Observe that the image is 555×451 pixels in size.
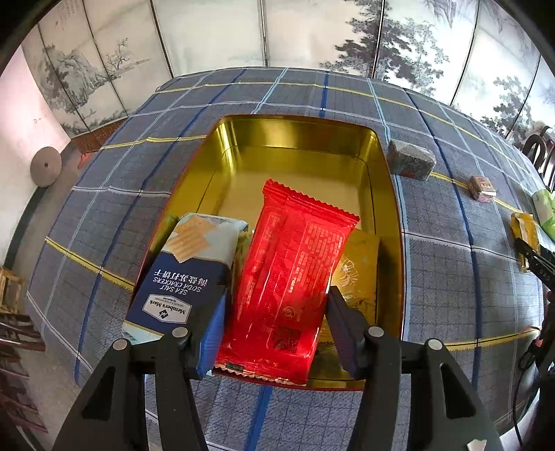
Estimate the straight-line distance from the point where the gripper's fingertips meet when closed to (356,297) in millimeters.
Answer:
54

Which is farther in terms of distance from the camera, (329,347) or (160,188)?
(160,188)

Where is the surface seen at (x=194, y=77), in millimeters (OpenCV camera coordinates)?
(-224, -432, 434)

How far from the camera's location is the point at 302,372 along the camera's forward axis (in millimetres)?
97

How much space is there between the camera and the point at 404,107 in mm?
321

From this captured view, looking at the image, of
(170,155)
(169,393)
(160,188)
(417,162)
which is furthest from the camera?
(170,155)

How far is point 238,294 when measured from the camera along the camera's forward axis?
105 mm

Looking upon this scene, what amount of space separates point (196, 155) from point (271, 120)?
9.2cm

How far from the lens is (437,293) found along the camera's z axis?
0.155 m

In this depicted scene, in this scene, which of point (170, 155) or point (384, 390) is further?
point (170, 155)

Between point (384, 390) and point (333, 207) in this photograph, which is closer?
point (384, 390)

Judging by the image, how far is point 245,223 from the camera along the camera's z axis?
169mm

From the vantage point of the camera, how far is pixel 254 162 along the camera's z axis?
23.6 centimetres

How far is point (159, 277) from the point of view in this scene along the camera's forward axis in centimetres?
12.4

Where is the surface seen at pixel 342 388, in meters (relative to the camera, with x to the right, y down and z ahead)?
(0.036, 0.084, 0.092)

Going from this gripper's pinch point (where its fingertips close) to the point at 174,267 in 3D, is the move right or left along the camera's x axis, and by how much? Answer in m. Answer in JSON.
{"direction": "left", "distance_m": 0.068}

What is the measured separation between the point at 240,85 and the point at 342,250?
0.424m

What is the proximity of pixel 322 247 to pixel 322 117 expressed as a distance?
0.852 ft

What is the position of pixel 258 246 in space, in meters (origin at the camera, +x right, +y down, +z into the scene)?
(-0.009, 0.006, 0.112)

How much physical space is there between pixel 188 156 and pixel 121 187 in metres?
0.111

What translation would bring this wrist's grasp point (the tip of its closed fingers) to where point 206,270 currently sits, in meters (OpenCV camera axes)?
(-0.045, -0.013, 0.001)

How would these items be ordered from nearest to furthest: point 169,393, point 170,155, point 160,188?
point 169,393
point 160,188
point 170,155

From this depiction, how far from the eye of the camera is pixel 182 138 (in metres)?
0.278

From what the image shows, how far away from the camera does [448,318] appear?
0.465 ft

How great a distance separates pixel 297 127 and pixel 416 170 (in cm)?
15.1

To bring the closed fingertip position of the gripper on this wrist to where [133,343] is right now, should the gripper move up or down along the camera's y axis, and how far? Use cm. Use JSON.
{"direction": "down", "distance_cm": 2.9}

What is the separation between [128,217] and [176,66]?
1046 mm
